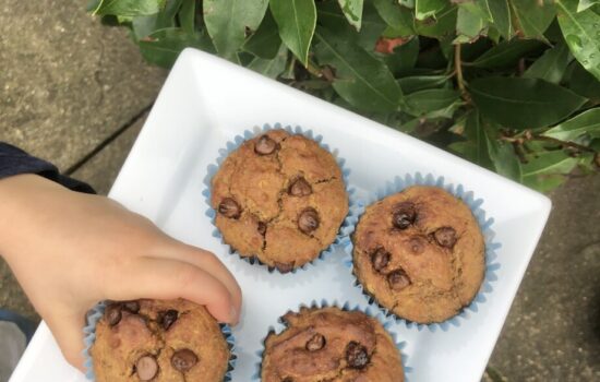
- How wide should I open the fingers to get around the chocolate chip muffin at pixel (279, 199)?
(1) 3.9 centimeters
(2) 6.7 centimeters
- 2
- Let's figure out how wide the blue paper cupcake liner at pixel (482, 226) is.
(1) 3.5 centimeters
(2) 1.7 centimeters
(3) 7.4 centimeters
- 3
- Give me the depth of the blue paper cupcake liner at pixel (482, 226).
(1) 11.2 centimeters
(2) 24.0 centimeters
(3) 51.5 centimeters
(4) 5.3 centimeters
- 3
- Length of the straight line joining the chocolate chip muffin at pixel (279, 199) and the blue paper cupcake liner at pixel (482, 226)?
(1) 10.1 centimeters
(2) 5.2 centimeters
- 1
